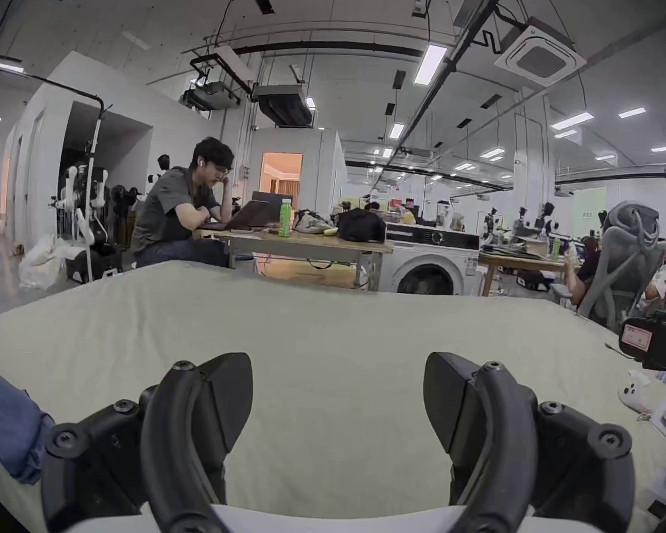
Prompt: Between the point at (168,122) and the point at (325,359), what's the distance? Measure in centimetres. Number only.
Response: 545.7

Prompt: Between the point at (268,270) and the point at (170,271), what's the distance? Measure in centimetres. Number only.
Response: 82.9

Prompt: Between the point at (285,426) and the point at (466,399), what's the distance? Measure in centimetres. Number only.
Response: 29.2

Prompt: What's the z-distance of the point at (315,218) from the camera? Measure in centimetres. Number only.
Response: 133.5

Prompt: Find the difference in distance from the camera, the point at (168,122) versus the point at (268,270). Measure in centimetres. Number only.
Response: 184.6

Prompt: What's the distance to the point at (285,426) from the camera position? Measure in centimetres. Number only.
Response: 28.3

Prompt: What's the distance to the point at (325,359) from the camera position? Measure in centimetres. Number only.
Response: 46.2

